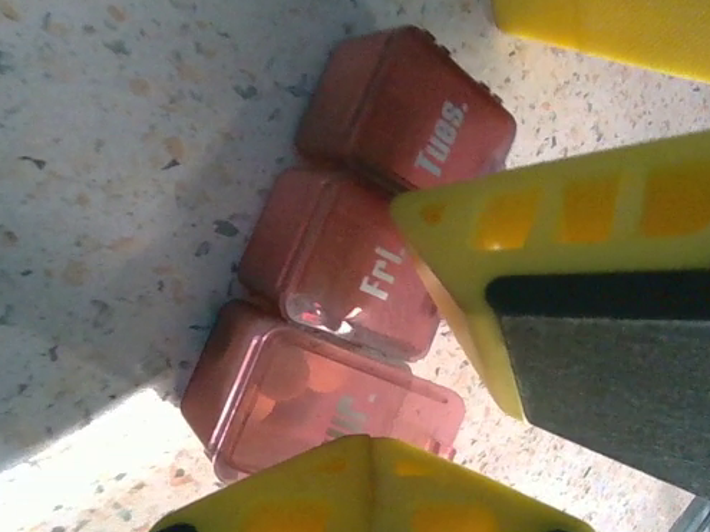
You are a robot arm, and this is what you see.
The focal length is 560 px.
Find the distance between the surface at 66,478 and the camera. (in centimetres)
Its depth is about 10.1 centimetres.
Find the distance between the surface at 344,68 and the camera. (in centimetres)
Its depth is about 10.6 centimetres.
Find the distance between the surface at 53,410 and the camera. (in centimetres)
Its depth is about 9.7 centimetres.
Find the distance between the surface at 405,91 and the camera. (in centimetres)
Its depth is about 10.1 centimetres.
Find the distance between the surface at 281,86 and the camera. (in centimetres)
Its depth is about 11.0 centimetres.
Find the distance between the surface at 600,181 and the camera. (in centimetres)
Its depth is about 6.8 centimetres.
